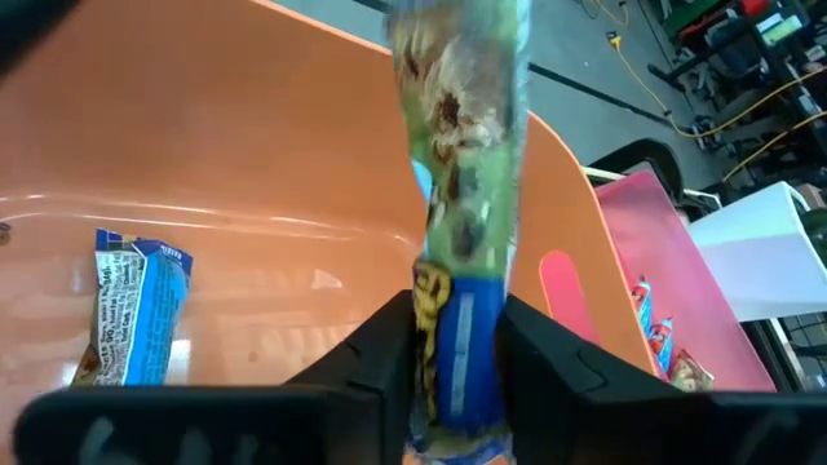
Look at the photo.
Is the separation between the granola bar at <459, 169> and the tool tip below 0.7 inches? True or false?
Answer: false
